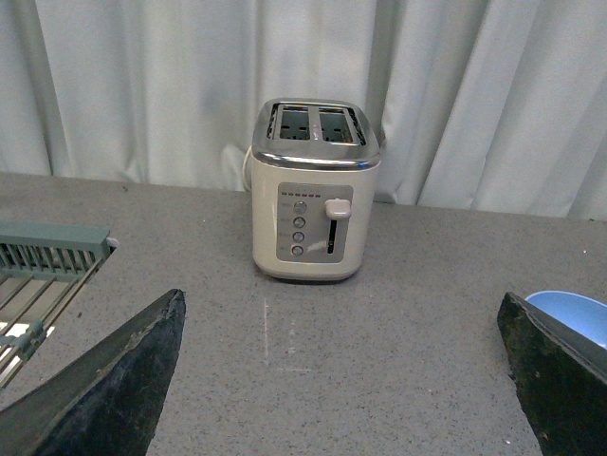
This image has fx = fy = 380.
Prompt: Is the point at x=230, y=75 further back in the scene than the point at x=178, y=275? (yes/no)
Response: yes

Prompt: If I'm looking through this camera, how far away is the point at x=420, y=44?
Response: 54.7 centimeters

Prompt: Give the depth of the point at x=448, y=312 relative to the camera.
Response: 48.4 centimeters

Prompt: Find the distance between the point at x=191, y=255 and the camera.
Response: 55.2 centimeters

